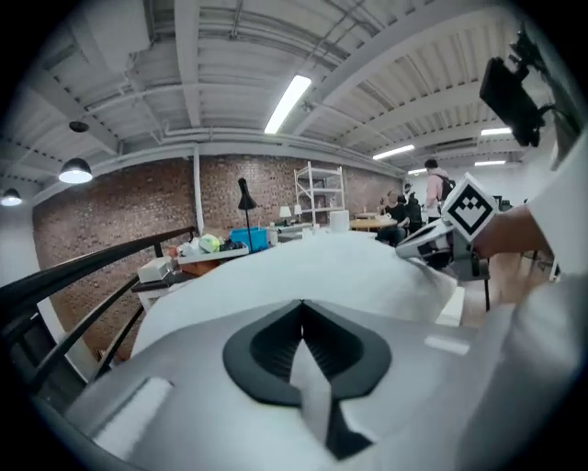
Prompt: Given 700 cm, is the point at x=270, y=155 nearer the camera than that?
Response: yes

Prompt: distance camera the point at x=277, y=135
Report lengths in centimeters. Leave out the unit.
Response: 248.5

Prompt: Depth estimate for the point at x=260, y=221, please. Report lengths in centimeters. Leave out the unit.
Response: 297.3

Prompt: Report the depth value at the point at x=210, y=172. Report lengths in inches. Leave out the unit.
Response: 95.1

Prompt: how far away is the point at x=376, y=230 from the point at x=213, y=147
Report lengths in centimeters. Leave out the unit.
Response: 362.3

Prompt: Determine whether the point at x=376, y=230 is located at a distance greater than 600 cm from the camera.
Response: no

